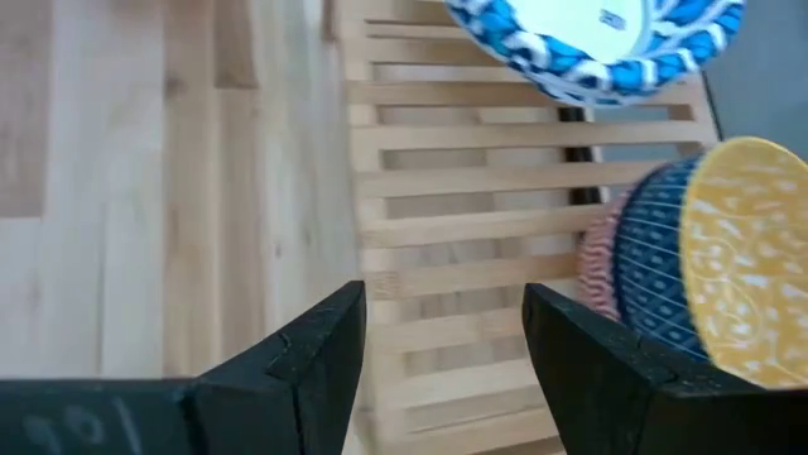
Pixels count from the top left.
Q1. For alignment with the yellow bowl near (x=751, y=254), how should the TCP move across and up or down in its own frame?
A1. Right by 16.5 cm, down by 2.9 cm

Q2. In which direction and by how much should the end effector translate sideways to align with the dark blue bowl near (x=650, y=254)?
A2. Right by 8.5 cm

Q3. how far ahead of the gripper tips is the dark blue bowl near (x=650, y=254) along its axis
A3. 5.3 cm

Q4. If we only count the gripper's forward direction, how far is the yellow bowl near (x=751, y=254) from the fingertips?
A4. 9.5 cm

